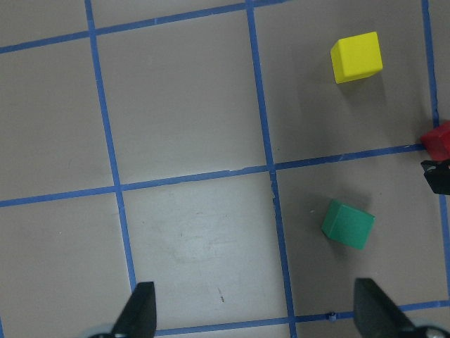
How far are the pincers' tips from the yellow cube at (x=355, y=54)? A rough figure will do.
0.37 metres, roughly.
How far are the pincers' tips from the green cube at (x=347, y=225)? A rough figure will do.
0.32 metres, roughly.
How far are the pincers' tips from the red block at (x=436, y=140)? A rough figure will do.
0.39 metres, roughly.
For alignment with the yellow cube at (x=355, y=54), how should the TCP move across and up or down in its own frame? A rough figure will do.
Move the gripper 0.15 metres right and 0.18 metres up.
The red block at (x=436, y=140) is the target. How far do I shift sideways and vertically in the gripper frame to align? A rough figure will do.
The sideways and vertical offset from the gripper's axis to the red block at (x=436, y=140) is 0.27 metres right and 0.07 metres up.
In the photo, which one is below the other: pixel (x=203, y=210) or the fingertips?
In the photo, the fingertips are below pixel (x=203, y=210).
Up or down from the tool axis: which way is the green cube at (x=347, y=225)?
To aim directly at the green cube at (x=347, y=225), the end effector must shift, in its own frame, down.
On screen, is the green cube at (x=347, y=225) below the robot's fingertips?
No.
